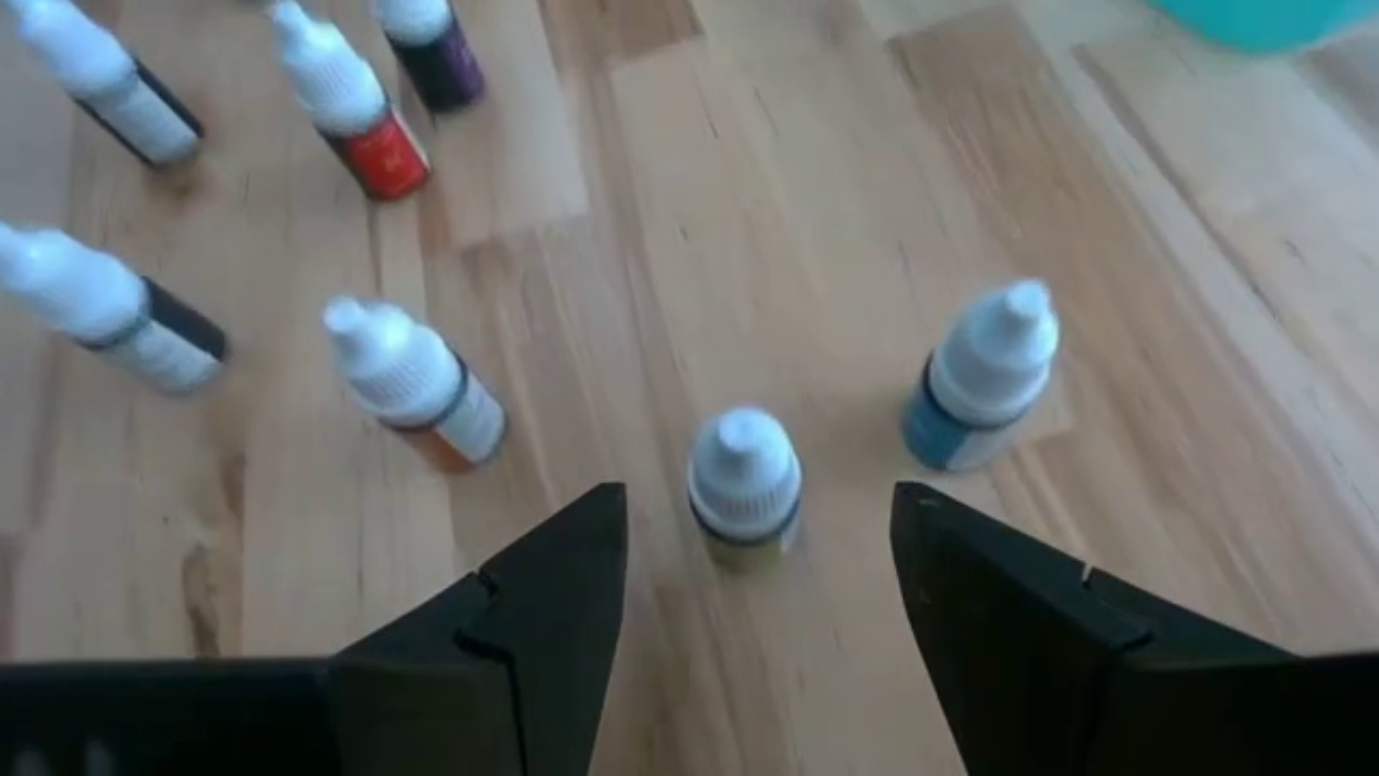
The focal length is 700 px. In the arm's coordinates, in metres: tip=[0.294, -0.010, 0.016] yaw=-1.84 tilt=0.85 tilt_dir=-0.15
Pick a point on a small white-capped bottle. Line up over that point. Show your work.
Small white-capped bottle: at (744, 464)
Where the gripper would land: (761, 509)
Error right in the image ≈ -0.001 m
Error up in the image ≈ 0.002 m
Image right, in the arm's axes = (cos(yaw), sin(yaw)) = (cos(-1.84), sin(-1.84)) = (-0.266, -0.964)
Image up, in the arm's axes = (-sin(yaw), cos(yaw)) = (0.964, -0.266)
Move = error right × image right + error up × image up = -0.001 × (-0.266, -0.964) + 0.002 × (0.964, -0.266) = (0.002, 0.000) m
Target = tip + move = (0.294, -0.010) + (0.002, 0.000) = (0.296, -0.010) m
Length of the move = √(0.002² + 0.000²) = 0.002 m
Lined up before moving (within 0.02 m)? 0.002 < 0.02, so yes
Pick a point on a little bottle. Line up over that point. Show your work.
Little bottle: at (356, 119)
Where the gripper would land: (761, 509)
Error right in the image ≈ -0.088 m
Error up in the image ≈ 0.092 m
Image right, in the arm's axes = (cos(yaw), sin(yaw)) = (cos(-1.84), sin(-1.84)) = (-0.266, -0.964)
Image up, in the arm's axes = (-sin(yaw), cos(yaw)) = (0.964, -0.266)
Move = error right × image right + error up × image up = -0.088 × (-0.266, -0.964) + 0.092 × (0.964, -0.266) = (0.112, 0.060) m
Target = tip + move = (0.294, -0.010) + (0.112, 0.060) = (0.406, 0.050) m
Length of the move = √(0.112² + 0.060²) = 0.127 m
Lined up before moving (within 0.02 m)? 0.127 ≥ 0.02, so no
